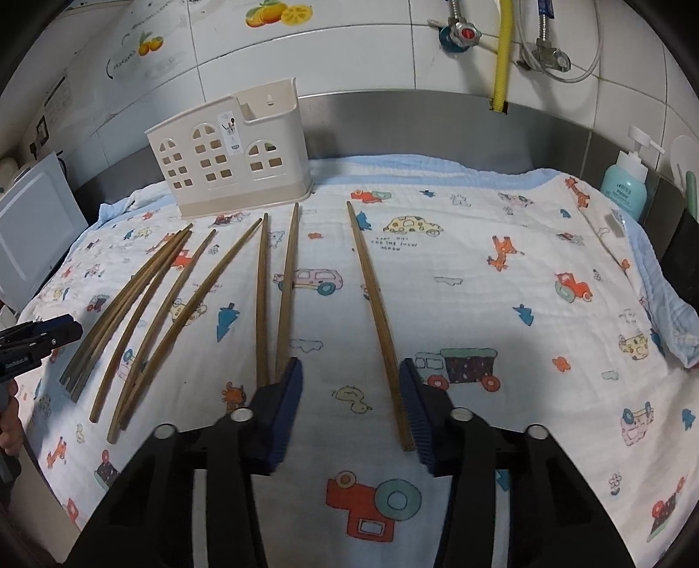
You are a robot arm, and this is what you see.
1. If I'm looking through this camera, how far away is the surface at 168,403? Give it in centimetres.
about 13.9 cm
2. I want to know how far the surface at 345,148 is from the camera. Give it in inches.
about 13.8 in
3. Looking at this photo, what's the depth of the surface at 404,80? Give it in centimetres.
about 28.1 cm
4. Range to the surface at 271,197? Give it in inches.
about 11.4 in
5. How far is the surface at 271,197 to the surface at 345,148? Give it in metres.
about 0.145 m
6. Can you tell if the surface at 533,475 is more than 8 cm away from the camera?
no
